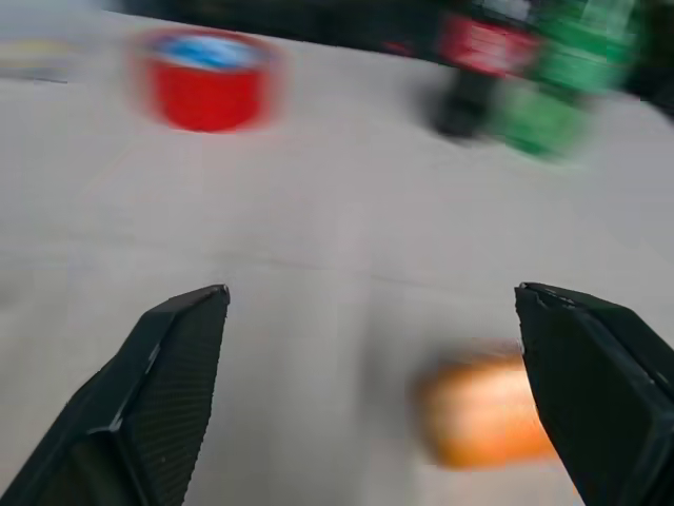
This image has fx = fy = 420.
Roughly how much farther back than pixel (x=403, y=453) is pixel (x=313, y=260)?
7.4 centimeters
How far would I have to move to get from pixel (x=313, y=260) to pixel (x=640, y=365) in a straight line?
18.5 centimeters
What's the range from the camera to pixel (x=398, y=292)?
22.7 centimeters
When you look at this photo, can you tell me which of the two, pixel (x=401, y=474) or pixel (x=554, y=62), is positioned farther away from the camera that took it?
pixel (x=554, y=62)
Estimate the distance from the camera to pixel (x=640, y=365).
6.2 centimeters
